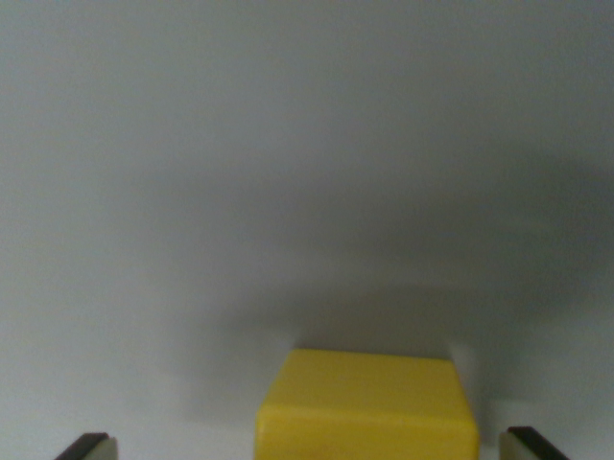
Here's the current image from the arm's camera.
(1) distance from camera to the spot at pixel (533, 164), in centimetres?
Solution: The camera is 14.8 centimetres from the spot at pixel (533, 164).
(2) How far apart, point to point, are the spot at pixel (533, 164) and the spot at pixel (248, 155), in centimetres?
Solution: About 7.3 centimetres, straight-line.
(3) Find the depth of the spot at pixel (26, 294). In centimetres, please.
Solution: About 16.6 centimetres.
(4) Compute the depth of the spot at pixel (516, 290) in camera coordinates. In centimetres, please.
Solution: Maybe 15.1 centimetres.
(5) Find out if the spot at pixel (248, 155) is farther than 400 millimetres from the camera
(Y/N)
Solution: N
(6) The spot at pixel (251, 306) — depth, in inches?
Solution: 6.3 inches or so.
